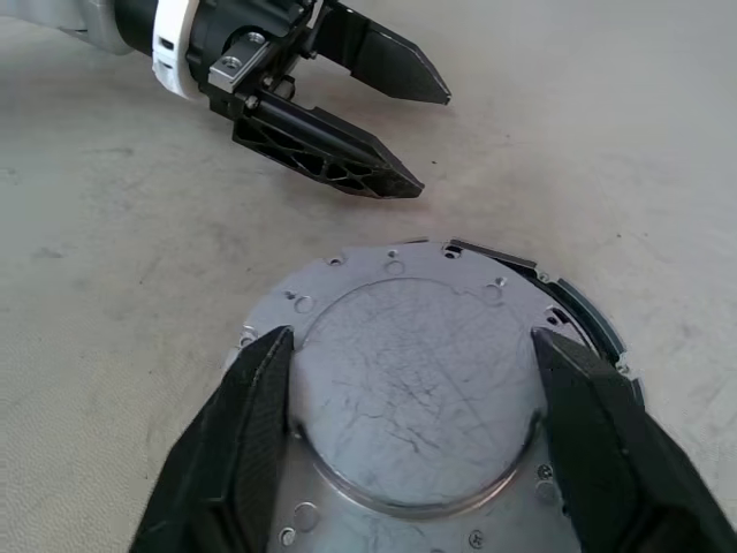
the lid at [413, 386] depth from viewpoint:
10 cm
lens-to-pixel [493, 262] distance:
12 cm
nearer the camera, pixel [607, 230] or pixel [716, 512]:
pixel [716, 512]
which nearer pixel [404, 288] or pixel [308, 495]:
pixel [308, 495]
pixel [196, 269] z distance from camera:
16 cm
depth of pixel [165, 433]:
12 cm
